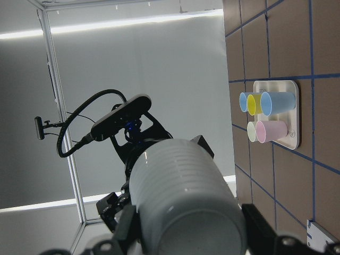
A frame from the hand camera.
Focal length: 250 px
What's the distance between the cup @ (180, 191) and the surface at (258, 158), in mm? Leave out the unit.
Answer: 1051
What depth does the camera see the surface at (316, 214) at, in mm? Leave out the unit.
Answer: 725
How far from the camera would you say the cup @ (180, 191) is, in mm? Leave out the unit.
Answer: 127
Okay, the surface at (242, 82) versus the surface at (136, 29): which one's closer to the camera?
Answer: surface at (242, 82)
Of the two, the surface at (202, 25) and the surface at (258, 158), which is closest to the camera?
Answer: surface at (258, 158)
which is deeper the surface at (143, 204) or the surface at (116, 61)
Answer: surface at (116, 61)
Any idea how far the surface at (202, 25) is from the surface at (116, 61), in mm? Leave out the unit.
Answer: 842
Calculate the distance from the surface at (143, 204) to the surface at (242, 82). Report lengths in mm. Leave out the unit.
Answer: 1125
